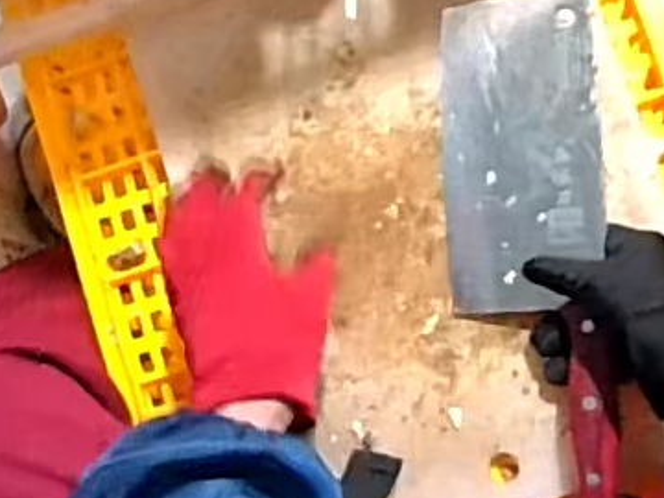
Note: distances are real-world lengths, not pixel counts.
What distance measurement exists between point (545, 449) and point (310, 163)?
0.739ft

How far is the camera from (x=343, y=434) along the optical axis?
0.63 m

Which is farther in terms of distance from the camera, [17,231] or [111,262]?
[17,231]

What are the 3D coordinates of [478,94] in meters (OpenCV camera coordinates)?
(0.088, -0.093, 0.624)

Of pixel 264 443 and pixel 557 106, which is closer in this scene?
pixel 264 443

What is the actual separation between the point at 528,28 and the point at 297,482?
300mm

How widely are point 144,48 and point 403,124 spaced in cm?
17.2

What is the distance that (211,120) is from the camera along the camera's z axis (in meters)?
0.66

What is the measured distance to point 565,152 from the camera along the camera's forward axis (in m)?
0.60

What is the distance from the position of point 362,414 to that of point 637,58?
0.27 metres

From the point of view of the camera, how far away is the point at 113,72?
697 mm

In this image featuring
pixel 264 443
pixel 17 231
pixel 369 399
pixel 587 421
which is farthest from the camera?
pixel 17 231

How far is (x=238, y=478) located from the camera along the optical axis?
0.47 meters

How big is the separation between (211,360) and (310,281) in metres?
0.07

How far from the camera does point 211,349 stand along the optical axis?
0.53 meters

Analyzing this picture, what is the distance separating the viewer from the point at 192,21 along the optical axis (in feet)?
2.16

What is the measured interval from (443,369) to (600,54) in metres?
0.21

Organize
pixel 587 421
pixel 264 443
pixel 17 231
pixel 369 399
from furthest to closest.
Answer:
pixel 17 231 > pixel 369 399 > pixel 587 421 > pixel 264 443

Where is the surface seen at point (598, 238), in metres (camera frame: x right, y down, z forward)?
(0.151, -0.006, 0.585)

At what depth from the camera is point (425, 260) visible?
0.63 meters

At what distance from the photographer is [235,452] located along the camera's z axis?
472 millimetres

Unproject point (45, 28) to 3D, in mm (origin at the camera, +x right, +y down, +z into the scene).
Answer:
(-182, -140, 667)

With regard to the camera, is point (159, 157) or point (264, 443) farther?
point (159, 157)
